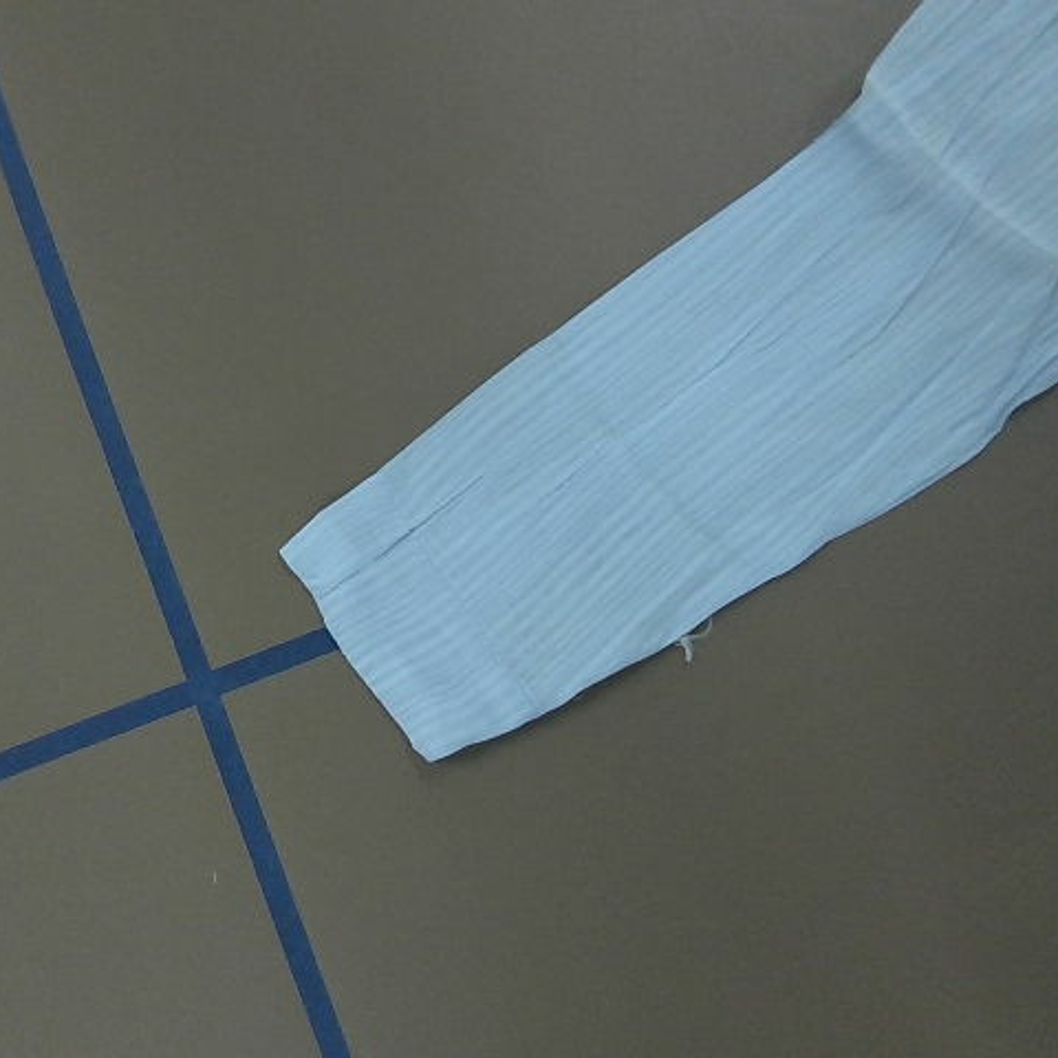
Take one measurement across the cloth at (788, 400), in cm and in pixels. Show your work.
True size ≈ 13.1 cm
Endpoints: (663, 252), (882, 512)
Apparent size = √((882 − 663)² + (512 − 252)²) = 340 px
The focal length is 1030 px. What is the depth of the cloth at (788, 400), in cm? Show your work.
Distance = focal length × true size ÷ apparent size = 1030 × 13.1 ÷ 340 = 39.7 cm
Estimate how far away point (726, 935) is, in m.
0.380
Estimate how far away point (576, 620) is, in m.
0.389
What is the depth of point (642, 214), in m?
0.405
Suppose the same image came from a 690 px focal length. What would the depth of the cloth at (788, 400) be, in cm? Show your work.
Distance = focal length × true size ÷ apparent size = 690 × 13.1 ÷ 340 = 26.6 cm
